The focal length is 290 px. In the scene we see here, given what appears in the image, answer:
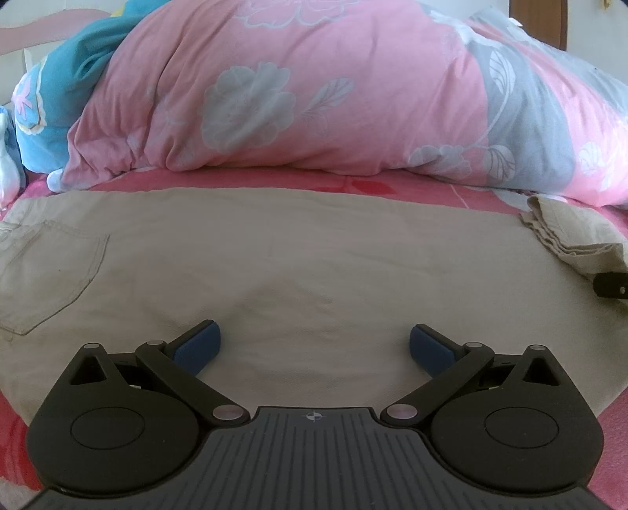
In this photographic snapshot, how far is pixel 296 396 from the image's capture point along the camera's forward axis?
11.9cm

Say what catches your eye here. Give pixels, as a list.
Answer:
- back pocket [51, 275]

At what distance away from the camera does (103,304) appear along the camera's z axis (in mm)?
147

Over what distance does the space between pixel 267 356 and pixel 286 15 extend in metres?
0.297

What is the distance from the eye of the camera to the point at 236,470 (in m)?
0.044

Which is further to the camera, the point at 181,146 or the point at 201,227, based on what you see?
the point at 181,146

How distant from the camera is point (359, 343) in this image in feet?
0.466

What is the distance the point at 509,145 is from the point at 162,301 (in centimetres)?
37.5

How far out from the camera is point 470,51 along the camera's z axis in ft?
0.739

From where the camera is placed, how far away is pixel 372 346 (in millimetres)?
140

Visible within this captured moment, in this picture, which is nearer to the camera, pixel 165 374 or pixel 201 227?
pixel 165 374

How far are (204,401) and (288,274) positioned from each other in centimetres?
11.6

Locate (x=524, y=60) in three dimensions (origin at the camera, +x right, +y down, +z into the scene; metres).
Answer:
(0.268, -0.257, 0.234)

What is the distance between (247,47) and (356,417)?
30.1 cm

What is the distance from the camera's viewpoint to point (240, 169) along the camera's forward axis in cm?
33.8

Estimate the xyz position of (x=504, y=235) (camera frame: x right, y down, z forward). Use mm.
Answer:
(173, -23, 227)

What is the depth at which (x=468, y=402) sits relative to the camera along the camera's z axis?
0.202 feet

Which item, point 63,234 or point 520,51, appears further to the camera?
point 520,51
